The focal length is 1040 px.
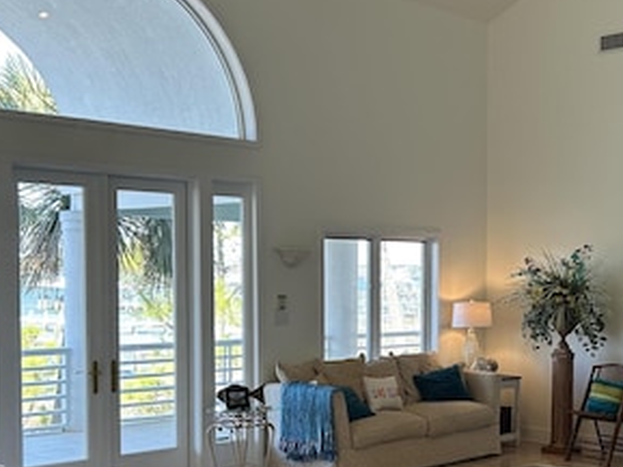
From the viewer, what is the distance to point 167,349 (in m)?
7.71

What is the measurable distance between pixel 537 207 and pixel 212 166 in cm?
318

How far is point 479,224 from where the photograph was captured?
32.2 feet

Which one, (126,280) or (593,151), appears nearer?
(126,280)

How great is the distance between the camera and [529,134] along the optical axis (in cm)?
950

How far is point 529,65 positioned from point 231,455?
4.40 meters

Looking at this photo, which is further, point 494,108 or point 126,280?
point 494,108

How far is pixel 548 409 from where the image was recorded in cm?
922

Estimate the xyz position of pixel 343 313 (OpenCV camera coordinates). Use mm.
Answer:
(275, 675, 8863)

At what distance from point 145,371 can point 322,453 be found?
1385 mm

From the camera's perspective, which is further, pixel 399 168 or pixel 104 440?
pixel 399 168

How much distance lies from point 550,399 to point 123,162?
4328 mm

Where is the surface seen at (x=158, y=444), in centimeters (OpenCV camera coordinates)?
(-110, 153, 764)

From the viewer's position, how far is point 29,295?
703cm

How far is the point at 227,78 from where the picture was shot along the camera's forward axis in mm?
8074

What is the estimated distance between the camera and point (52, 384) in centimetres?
712

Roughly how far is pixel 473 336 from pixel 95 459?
3.65m

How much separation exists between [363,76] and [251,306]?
2226mm

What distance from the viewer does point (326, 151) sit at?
8.61 metres

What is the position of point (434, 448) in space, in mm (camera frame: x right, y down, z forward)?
(956, 1689, 8051)

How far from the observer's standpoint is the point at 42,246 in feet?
23.4
